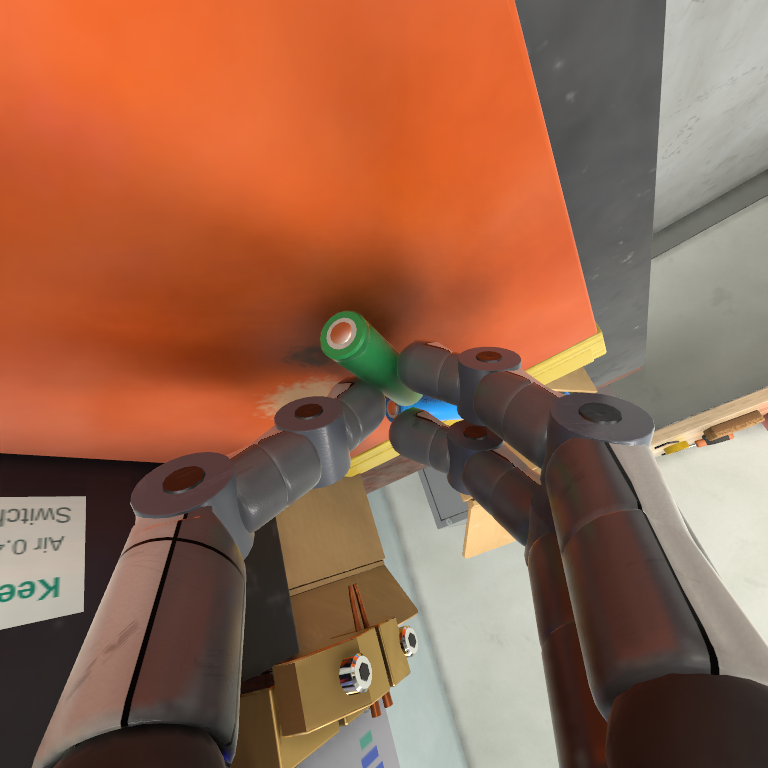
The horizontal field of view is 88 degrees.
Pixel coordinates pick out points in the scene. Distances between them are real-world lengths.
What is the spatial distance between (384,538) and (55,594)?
1778 millimetres

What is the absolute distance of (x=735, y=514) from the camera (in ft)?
4.228

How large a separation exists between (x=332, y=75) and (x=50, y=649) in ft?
0.572

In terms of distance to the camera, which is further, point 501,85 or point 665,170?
point 665,170

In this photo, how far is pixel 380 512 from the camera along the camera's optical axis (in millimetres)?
1865

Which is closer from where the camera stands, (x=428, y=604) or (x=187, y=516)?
(x=187, y=516)

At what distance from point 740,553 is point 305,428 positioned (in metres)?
1.720

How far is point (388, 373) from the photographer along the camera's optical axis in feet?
0.385

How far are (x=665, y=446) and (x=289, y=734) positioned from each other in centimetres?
131.2

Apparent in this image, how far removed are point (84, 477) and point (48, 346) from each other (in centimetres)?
8.2

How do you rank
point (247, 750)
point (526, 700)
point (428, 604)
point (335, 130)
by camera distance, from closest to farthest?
1. point (335, 130)
2. point (247, 750)
3. point (526, 700)
4. point (428, 604)

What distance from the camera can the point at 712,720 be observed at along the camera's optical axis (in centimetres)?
3.3

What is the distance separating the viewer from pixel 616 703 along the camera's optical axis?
0.040 meters

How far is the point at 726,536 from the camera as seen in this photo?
128.8 cm

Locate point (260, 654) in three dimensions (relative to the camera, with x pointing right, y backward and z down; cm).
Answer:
(-5.6, -17.9, 12.2)

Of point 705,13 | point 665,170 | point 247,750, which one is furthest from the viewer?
point 665,170

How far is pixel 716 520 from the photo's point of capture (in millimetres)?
1310

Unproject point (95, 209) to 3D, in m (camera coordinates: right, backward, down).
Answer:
(-0.052, -0.072, -0.031)

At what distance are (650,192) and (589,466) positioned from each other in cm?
18.1

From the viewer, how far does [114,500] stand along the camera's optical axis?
159 millimetres

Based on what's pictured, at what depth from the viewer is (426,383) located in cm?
11.1

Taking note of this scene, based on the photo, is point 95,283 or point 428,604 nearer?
point 95,283

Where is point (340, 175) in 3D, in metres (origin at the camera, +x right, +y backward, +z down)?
(-0.009, -0.080, -0.042)
